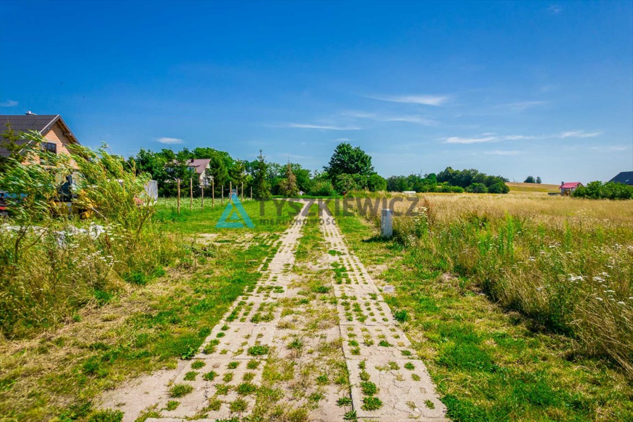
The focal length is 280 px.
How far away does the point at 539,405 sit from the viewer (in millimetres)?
2732

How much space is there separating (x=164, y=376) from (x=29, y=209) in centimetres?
369

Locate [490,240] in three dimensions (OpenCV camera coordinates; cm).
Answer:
(454, 77, 731)

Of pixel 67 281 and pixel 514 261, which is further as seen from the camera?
pixel 514 261

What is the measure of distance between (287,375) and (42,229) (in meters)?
4.63

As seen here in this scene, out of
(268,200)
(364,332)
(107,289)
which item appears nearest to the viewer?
(364,332)

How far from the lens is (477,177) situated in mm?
66375

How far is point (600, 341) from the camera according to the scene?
3.50 metres

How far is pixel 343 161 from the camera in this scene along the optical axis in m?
56.5

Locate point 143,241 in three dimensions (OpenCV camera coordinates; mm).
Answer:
(-4104, 724, 6648)

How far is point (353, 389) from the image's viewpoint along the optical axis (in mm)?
2969

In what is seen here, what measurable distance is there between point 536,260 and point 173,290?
7.25 meters

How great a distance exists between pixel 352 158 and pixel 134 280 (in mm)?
52677

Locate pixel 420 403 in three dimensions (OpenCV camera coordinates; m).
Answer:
(1.04, 1.92, 2.80)

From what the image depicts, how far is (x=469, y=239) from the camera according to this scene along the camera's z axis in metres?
7.79

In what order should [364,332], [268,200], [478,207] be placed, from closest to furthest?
[364,332], [478,207], [268,200]

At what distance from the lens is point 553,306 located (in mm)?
4301

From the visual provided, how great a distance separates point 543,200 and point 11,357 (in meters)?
25.8

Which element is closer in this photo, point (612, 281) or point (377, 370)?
point (377, 370)

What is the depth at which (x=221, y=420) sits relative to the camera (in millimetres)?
2498

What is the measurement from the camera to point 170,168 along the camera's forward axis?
113ft

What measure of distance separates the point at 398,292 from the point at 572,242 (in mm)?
4591
